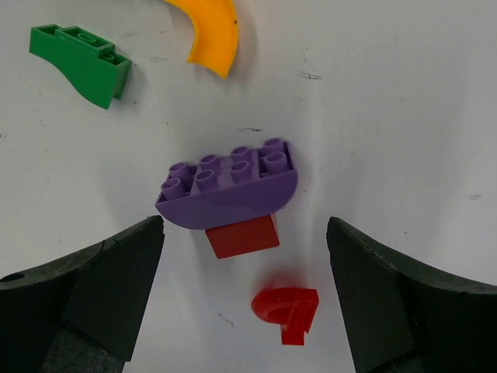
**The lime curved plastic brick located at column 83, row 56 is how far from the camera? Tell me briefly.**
Depth: 114 mm.

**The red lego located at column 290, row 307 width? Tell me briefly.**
The red lego located at column 290, row 307: about 38 mm.

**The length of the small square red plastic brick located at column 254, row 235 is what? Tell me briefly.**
Estimated 32 mm.

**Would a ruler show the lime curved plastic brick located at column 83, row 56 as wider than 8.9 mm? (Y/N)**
Y

